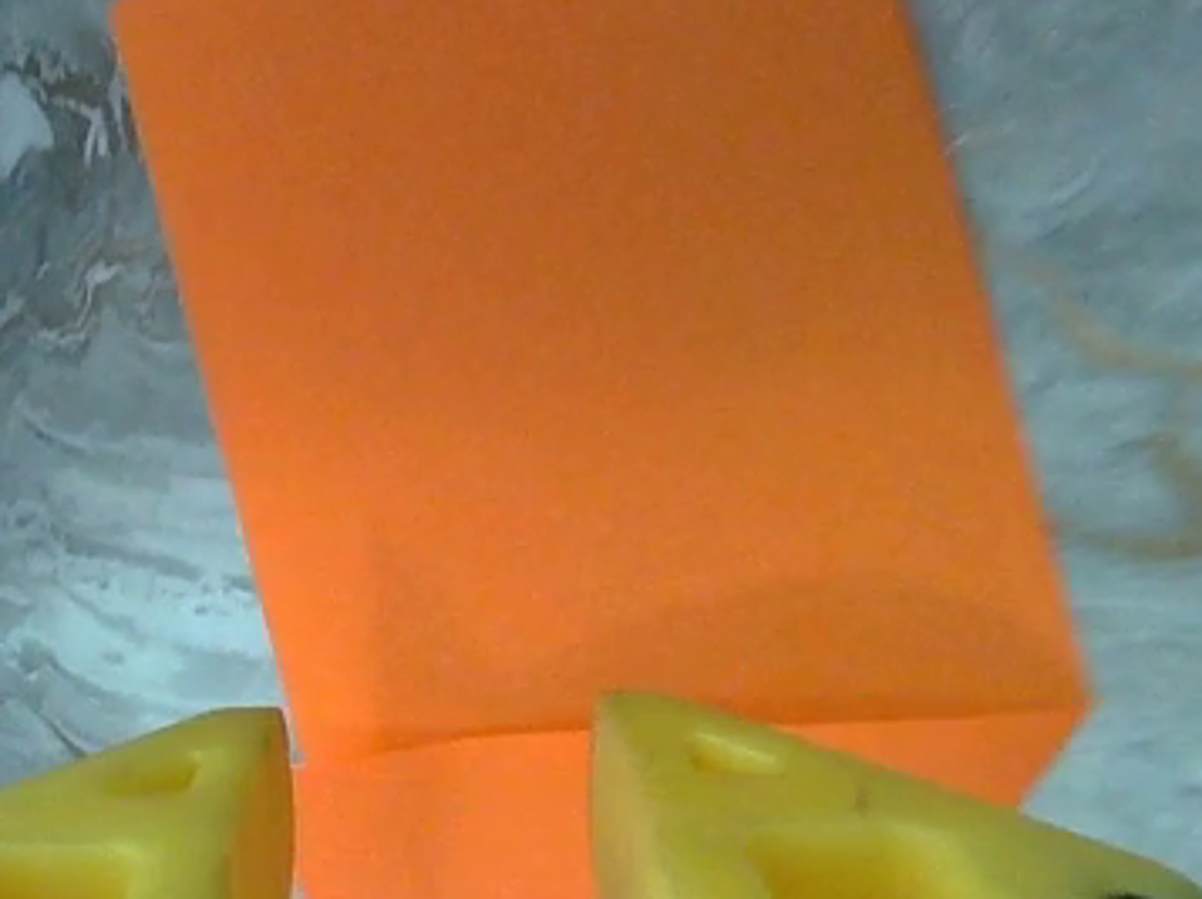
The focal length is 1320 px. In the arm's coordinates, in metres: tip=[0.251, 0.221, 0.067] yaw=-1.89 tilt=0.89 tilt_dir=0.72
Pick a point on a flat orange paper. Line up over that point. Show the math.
Flat orange paper: pixel (577, 200)
Spot straight below the gripper: (821, 610)
Gap right in the picture: about -0.027 m
Gap up in the picture: about 0.041 m
Picture right, in the arm's axes = (cos(yaw), sin(yaw)) = (cos(-1.89), sin(-1.89)) = (-0.314, -0.949)
Picture up, in the arm's axes = (-sin(yaw), cos(yaw)) = (0.949, -0.314)
Move = gap right * picture right + gap up * picture up = -0.027 * (-0.314, -0.949) + 0.041 * (0.949, -0.314) = (0.047, 0.013) m
New position = tip + move = (0.251, 0.221) + (0.047, 0.013) = (0.298, 0.234) m
Length of the move = sqrt(0.047^2 + 0.013^2) = 0.049 m
Lined up already (within 0.02 m)? 0.049 >= 0.02, so no
